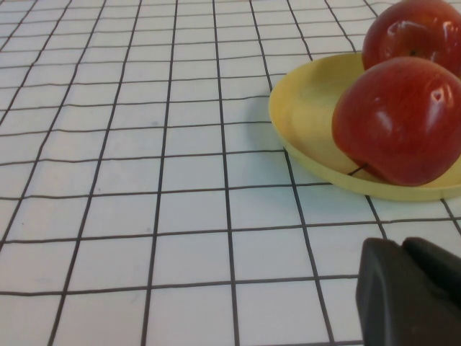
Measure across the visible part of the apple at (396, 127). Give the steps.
True size ≈ 7.6 cm
Endpoints: (396, 58), (396, 184)
Size in pixels = 184 - 58 = 126 px
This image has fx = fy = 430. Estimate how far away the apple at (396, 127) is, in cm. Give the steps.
Distance from the camera = focal length * true size / size in pixels = 430 * 7.6 / 126 = 25.9 cm
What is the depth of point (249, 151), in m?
0.33
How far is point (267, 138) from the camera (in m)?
0.34
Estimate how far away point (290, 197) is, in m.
0.29
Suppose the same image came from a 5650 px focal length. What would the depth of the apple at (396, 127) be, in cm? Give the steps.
Distance from the camera = focal length * true size / size in pixels = 5650 * 7.6 / 126 = 340.8 cm
